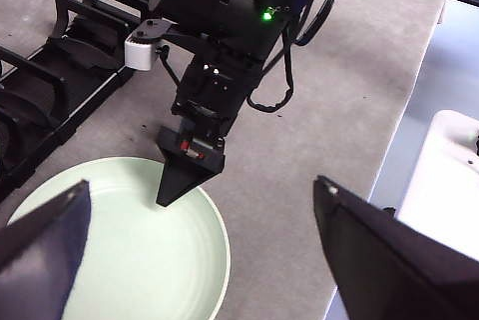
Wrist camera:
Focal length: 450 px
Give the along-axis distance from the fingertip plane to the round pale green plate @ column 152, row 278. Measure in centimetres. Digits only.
20.8
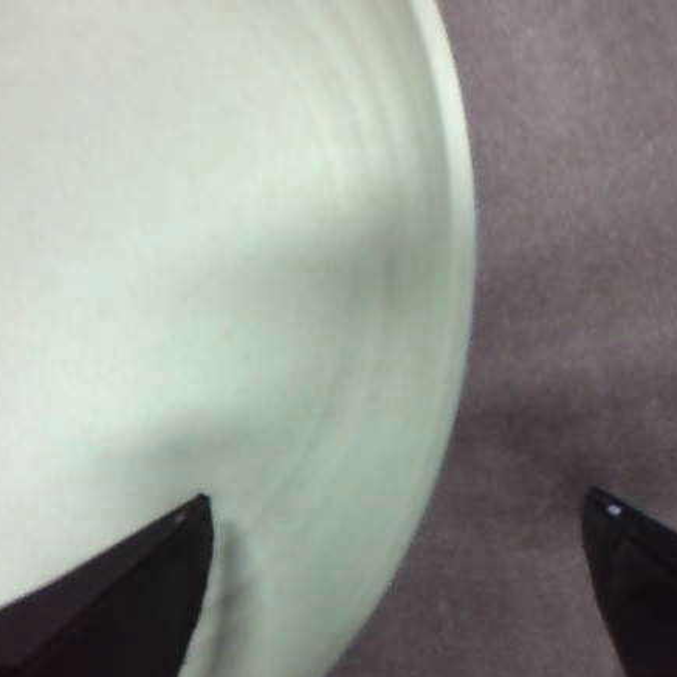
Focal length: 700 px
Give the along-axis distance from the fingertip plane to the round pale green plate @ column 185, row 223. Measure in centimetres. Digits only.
3.2
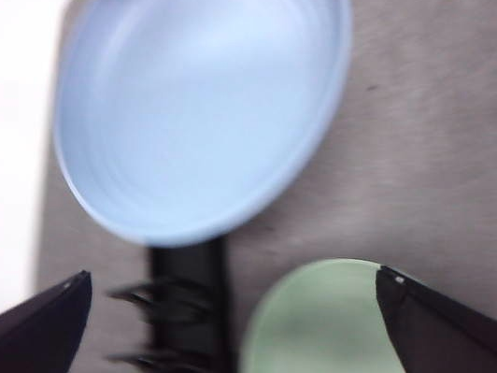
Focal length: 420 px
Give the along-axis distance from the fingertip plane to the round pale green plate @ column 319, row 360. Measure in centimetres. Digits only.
17.3
